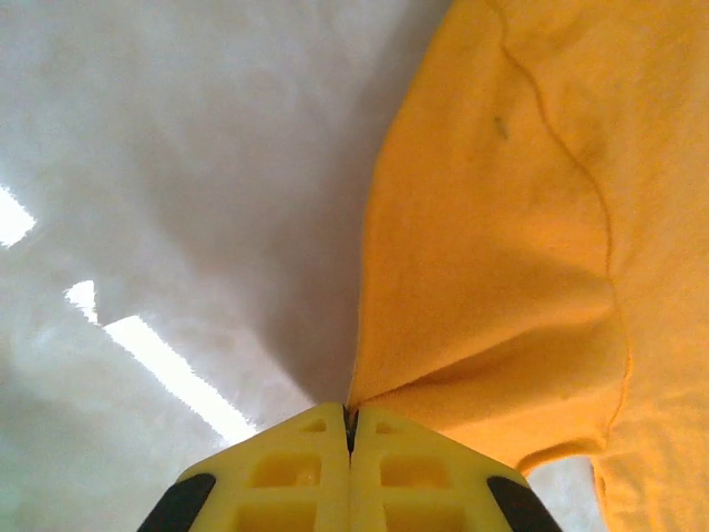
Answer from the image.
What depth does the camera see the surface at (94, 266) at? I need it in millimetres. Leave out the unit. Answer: 110
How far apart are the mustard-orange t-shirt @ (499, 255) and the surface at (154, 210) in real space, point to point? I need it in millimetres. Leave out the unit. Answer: 109
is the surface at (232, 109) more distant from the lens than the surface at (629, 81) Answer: no
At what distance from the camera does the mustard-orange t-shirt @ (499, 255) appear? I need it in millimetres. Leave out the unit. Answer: 149
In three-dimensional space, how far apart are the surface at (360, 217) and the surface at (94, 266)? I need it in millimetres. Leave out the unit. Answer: 73
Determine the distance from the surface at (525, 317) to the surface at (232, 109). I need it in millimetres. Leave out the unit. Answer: 118
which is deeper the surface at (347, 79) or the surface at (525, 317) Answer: surface at (525, 317)
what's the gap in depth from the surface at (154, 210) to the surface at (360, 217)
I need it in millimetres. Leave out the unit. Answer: 21
